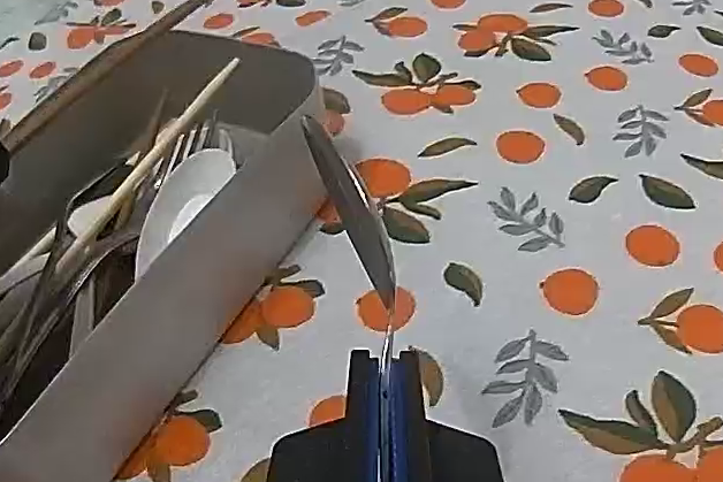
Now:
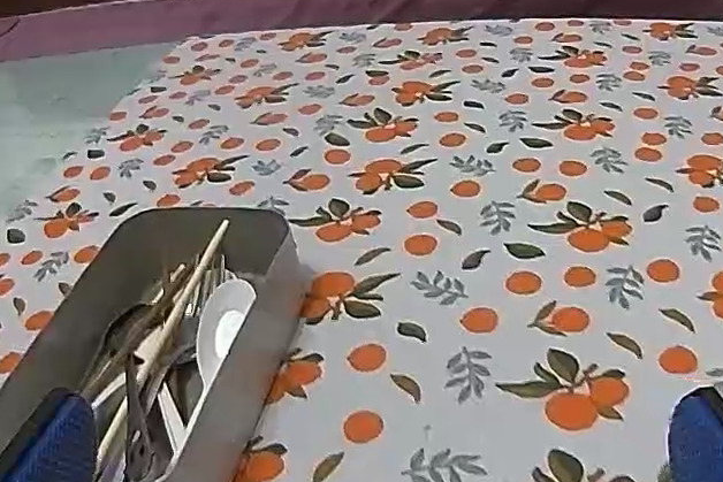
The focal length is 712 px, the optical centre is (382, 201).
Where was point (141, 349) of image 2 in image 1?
[76, 220]
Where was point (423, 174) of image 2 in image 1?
[553, 44]
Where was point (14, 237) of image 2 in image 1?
[35, 43]
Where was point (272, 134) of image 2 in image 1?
out of view
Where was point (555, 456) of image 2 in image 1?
out of view
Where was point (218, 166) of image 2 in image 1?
out of view
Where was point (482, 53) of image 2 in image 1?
out of view
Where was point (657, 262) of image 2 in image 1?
out of view
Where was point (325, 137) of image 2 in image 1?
out of view
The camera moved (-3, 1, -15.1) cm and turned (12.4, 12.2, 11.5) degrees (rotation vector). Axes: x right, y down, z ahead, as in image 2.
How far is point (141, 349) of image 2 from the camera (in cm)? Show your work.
Same point in image 1: (76, 220)
Lens distortion: too large to triangulate
Depth by eye ≈ 38.3 cm
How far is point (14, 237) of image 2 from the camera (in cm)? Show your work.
Same point in image 1: (35, 43)
Lens distortion: too large to triangulate
Depth by eye ≈ 54.6 cm
